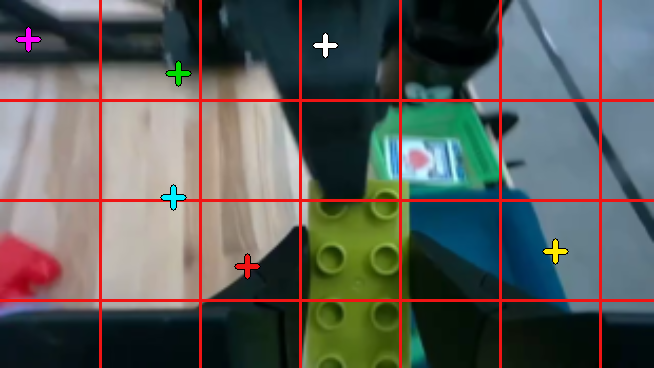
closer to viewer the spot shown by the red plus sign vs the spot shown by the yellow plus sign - The spot shown by the red plus sign.
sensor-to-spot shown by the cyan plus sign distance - 39.7 centimeters.
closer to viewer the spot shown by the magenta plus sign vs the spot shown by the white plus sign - The spot shown by the white plus sign.
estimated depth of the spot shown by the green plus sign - 47.0 centimeters.
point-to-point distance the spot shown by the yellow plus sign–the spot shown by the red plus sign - 146.6 centimeters.
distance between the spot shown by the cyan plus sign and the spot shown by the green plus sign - 19.1 centimeters.
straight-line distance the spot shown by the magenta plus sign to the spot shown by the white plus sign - 55.8 centimeters.
